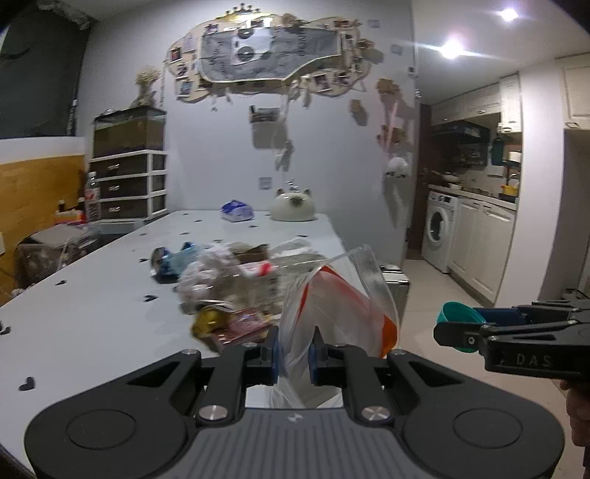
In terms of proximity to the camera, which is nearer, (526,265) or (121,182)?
(121,182)

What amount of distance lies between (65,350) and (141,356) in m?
0.124

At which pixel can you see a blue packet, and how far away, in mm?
(236,211), 983 mm

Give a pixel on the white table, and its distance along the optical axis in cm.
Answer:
(92,313), 35.3 cm

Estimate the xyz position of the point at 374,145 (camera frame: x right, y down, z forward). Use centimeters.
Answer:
(35.5, -55.3, 110.3)

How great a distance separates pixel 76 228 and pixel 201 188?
60.7 cm

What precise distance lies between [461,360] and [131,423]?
5.702 feet

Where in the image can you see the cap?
(457,319)

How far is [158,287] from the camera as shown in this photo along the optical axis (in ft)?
1.514

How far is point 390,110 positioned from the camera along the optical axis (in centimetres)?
103.4

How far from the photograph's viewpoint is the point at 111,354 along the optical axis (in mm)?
275

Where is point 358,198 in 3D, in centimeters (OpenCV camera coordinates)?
(28.5, -32.0, 119.1)

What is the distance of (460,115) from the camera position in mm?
2186

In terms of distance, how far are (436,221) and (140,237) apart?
292.2 cm

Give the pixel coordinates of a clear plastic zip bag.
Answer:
(332, 306)

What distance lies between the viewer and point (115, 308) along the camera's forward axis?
0.377 meters

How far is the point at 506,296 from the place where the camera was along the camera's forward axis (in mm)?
1625

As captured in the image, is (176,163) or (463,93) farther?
(463,93)

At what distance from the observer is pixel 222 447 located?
0.159 feet

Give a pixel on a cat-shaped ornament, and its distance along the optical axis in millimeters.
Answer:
(293, 206), 1005 millimeters

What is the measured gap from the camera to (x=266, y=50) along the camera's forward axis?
0.936m

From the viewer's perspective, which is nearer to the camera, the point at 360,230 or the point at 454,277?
the point at 360,230
